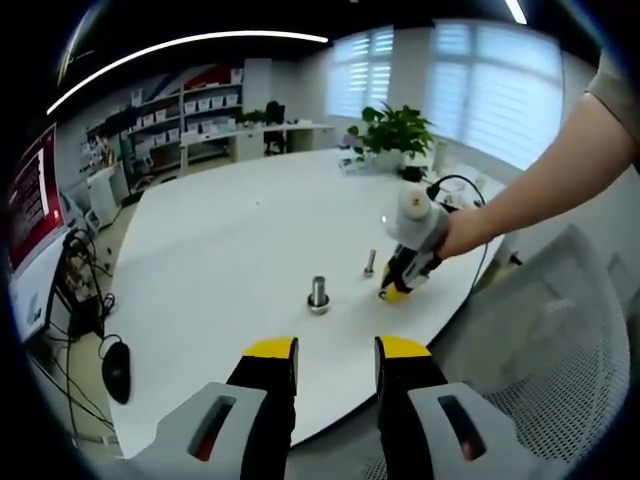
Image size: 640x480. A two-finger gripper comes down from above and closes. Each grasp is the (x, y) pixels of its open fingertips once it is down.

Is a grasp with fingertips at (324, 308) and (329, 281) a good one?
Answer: Yes

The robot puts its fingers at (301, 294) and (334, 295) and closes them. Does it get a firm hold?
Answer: Yes

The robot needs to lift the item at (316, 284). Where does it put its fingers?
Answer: [[305, 293], [331, 295]]

